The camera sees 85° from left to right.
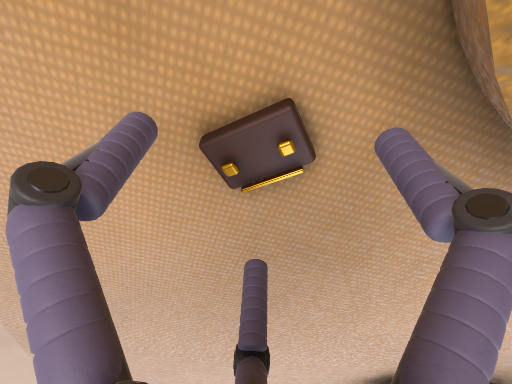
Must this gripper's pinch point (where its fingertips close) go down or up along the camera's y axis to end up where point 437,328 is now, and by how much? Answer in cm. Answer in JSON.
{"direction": "down", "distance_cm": 2.8}

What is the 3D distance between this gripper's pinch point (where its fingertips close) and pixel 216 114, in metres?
0.04

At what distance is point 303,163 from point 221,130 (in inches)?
1.80

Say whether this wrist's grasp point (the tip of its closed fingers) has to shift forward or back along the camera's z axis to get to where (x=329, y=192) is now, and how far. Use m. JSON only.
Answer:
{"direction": "forward", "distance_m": 0.045}

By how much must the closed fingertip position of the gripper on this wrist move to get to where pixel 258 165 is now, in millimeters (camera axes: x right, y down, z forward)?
(-2, -13, 18)

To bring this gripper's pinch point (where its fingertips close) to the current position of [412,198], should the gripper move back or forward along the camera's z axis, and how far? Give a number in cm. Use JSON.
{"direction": "back", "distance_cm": 4.7}

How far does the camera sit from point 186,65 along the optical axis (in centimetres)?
12.4

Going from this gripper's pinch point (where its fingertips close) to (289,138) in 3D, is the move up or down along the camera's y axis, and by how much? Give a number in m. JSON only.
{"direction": "up", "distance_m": 0.024}

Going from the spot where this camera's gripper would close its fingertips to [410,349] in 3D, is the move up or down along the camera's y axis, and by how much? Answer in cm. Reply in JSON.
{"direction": "down", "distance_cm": 3.3}

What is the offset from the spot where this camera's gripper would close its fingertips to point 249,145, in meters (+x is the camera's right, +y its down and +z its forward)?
(-0.006, -0.022, 0.009)

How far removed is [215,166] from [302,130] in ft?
0.16

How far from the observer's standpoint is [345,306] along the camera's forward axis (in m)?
0.29

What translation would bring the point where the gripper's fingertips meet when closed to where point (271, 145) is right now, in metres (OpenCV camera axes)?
(0.005, -0.022, 0.009)

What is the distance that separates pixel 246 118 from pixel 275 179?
3.6cm

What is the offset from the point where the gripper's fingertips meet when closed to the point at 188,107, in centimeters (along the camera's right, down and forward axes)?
(-3.7, -4.1, 0.8)

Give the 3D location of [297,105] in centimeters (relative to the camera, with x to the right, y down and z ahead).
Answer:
(2.0, -4.2, 13.5)

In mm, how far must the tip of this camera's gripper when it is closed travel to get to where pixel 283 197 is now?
52

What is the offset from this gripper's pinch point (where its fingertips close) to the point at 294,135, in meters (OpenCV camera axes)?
(0.016, -0.026, 0.004)

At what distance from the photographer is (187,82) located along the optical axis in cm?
12.9

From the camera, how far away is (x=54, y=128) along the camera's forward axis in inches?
5.90
